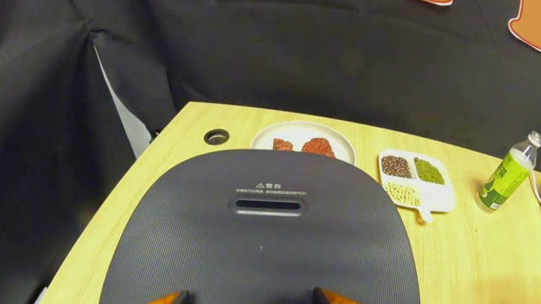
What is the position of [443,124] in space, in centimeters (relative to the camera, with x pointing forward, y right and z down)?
(57.7, 43.4, -9.5)

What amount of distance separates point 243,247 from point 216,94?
65.7 cm

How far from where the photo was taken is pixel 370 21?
479mm

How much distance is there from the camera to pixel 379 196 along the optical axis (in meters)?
0.210

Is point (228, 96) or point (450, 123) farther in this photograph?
point (228, 96)

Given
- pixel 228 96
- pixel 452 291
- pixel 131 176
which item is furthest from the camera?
pixel 228 96

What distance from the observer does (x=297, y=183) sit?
219 mm

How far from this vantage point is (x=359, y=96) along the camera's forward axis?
617 millimetres

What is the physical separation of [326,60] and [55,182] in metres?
0.894

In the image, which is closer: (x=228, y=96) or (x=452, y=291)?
(x=452, y=291)

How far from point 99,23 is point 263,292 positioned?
0.949m

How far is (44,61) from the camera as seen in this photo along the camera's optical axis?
536mm

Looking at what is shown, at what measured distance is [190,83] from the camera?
2.520ft

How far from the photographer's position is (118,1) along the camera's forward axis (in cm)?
60.6

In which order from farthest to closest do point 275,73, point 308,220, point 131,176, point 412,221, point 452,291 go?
1. point 275,73
2. point 131,176
3. point 412,221
4. point 452,291
5. point 308,220

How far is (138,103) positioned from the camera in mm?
935

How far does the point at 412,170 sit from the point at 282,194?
399 millimetres

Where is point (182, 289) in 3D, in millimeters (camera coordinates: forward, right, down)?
(140, -54, 96)

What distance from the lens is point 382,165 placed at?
49.9 centimetres

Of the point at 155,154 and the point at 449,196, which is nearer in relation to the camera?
the point at 449,196

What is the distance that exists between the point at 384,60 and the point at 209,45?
0.427 meters

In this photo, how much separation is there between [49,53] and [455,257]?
1126 mm

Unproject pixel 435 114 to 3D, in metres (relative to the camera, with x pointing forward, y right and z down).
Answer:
(0.565, 0.402, -0.118)
